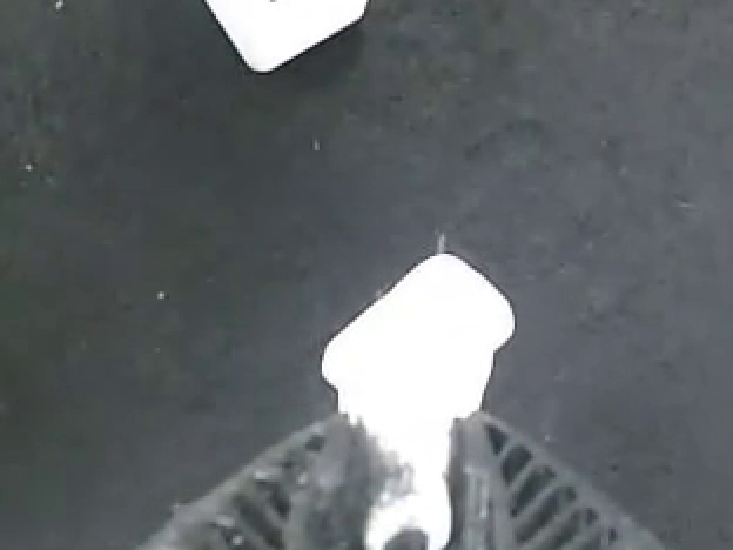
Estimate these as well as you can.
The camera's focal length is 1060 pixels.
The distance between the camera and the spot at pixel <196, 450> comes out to 8.9 inches.
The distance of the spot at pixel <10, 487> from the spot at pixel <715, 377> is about 6.0 inches.
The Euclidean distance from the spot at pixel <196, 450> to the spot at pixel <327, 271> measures 1.8 inches.
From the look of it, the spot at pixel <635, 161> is 9.6 inches from the camera.
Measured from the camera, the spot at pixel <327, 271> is 9.2 inches away.
